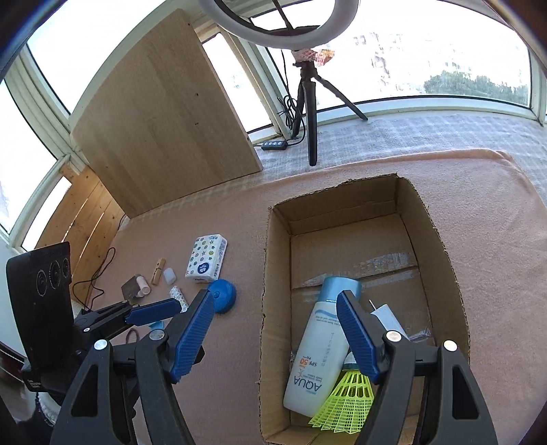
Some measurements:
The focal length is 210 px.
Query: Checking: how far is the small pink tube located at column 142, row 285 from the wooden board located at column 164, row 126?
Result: ~345 millimetres
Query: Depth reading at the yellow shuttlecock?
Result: About 124 millimetres from the camera.
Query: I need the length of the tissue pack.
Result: It's 78 millimetres long.
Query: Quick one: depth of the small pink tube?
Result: Somewhere near 360 millimetres.
